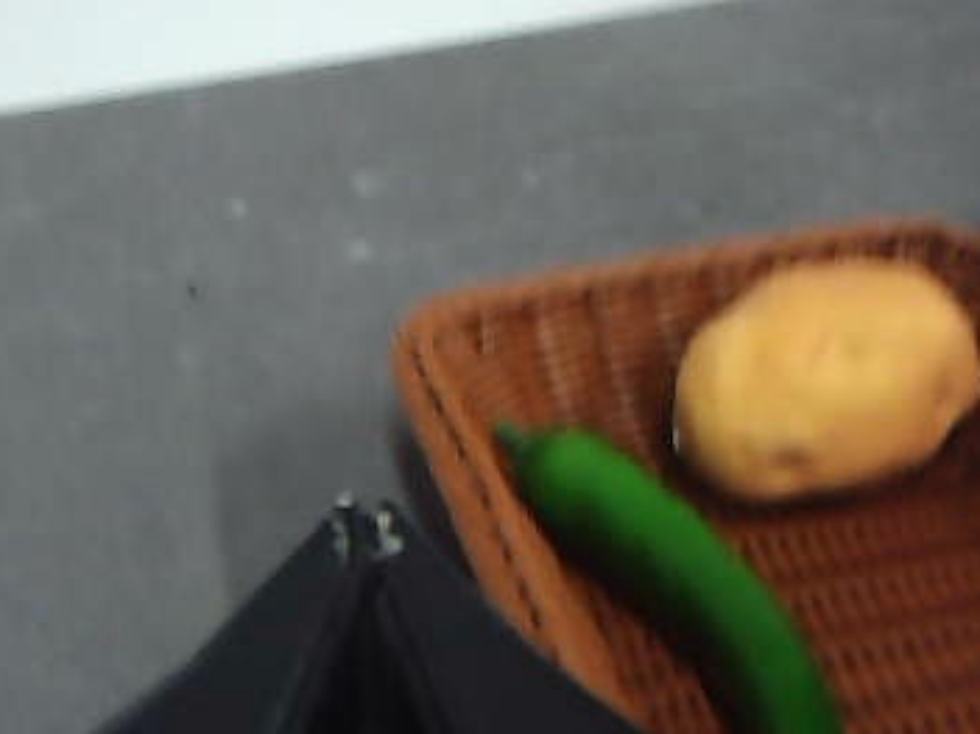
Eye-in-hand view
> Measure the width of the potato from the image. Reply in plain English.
The physical width of the potato comes out to 86 millimetres.
